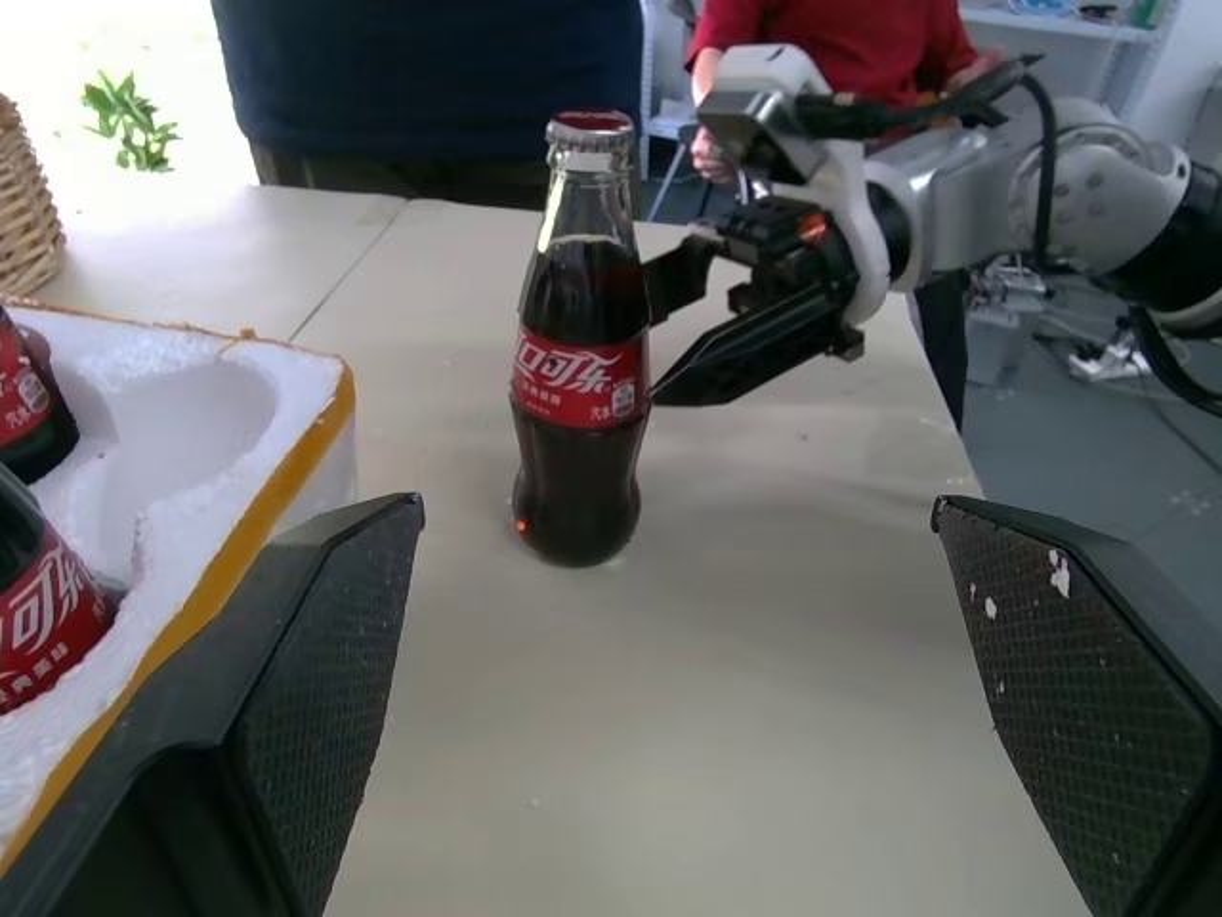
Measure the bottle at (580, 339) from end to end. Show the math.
Physical size ≈ 18.1 cm
Endpoints: (576, 566), (585, 111)
Apparent size = √((585 − 576)² + (566 − 111)²) = 455 px
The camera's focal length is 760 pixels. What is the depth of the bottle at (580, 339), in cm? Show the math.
Depth = focal length × physical size ÷ apparent size = 760 × 18.1 ÷ 455 = 30.2 cm
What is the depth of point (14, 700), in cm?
16.2
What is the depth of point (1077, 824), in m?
0.073
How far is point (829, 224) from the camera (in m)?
0.310
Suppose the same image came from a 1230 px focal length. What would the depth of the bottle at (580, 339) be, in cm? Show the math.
Depth = focal length × physical size ÷ apparent size = 1230 × 18.1 ÷ 455 = 48.9 cm
